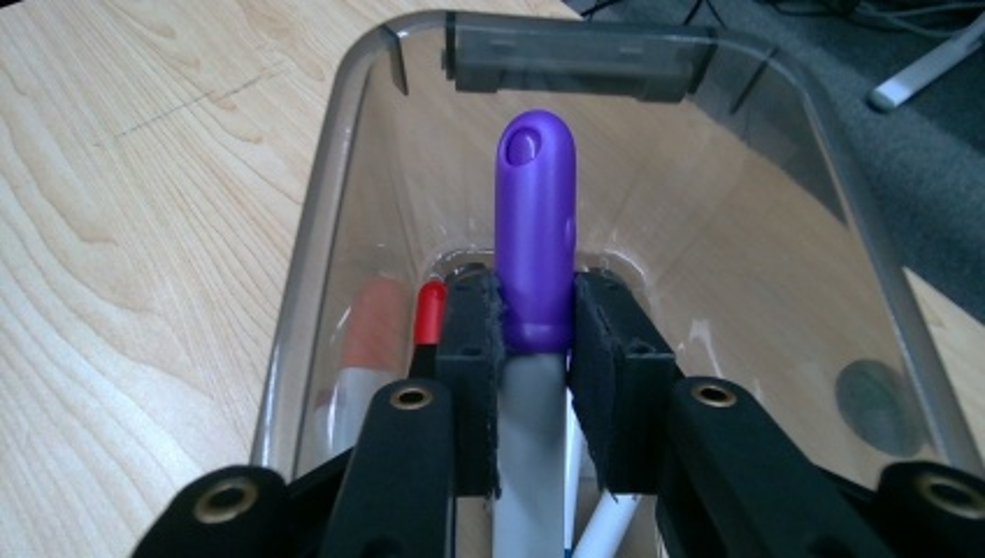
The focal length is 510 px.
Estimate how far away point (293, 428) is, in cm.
11.0
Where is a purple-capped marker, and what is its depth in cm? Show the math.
Pixel: (535, 156)
Opposite edges: (535, 112), (535, 352)
Size in pixels = 352 − 112 = 240 px
Actual size ≈ 5.5 cm
Distance from the camera = focal length × actual size / size in pixels = 510 × 5.5 / 240 = 11.7 cm
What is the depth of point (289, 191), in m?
0.292
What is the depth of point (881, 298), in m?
0.134
